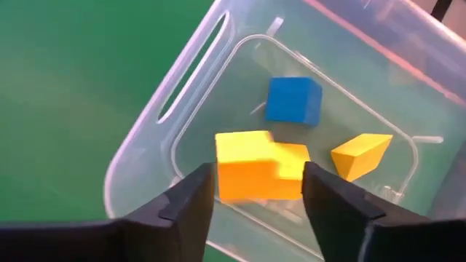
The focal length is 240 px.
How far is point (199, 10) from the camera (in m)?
0.170
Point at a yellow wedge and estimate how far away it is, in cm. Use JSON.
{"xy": [361, 154], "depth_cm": 16.3}
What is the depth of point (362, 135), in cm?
18.8
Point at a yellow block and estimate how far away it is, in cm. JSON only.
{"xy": [250, 171], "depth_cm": 12.8}
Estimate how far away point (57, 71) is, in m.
0.156
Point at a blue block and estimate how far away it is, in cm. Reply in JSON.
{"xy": [293, 100], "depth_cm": 15.9}
